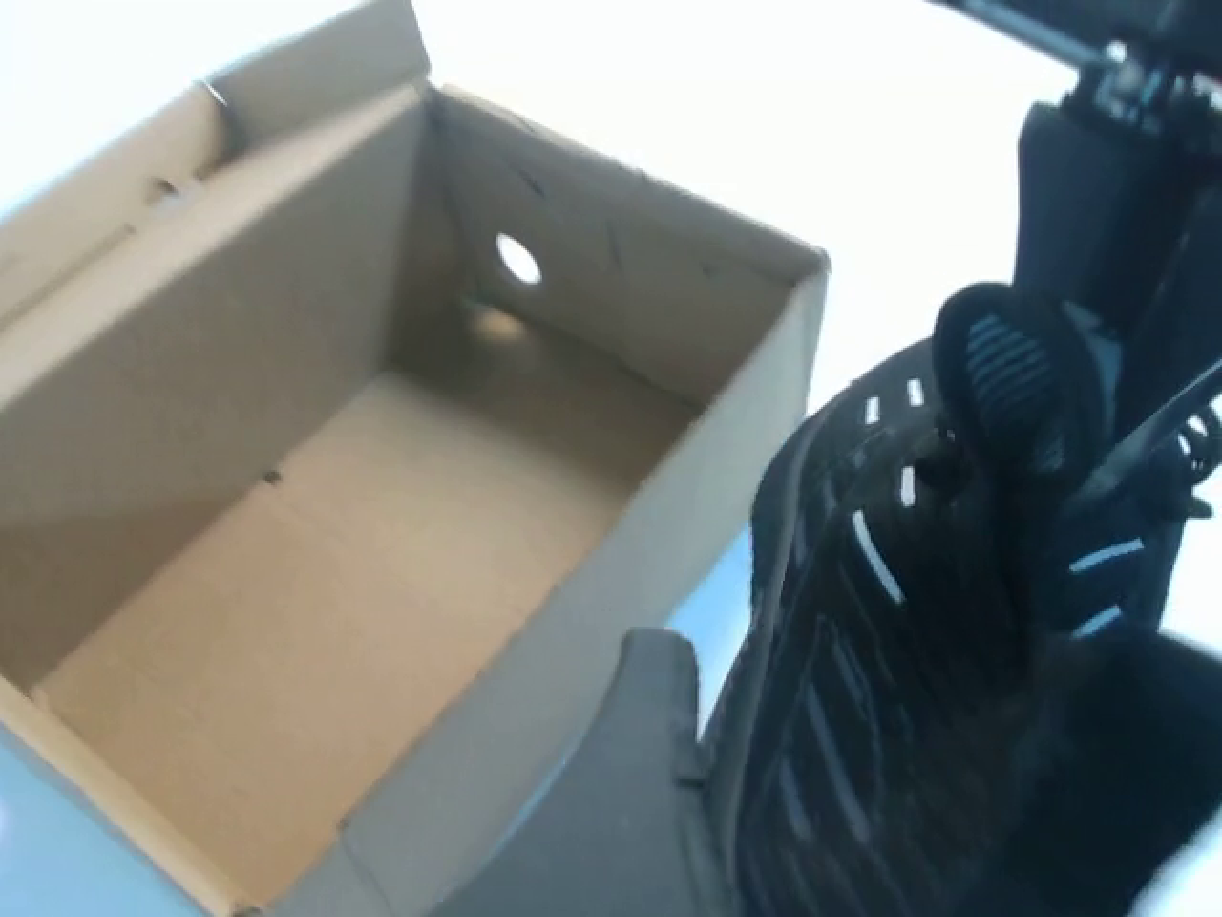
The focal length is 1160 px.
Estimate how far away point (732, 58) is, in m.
0.78
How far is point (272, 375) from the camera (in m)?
0.55
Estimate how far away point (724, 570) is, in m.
0.54
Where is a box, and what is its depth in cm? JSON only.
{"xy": [354, 486], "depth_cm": 57.4}
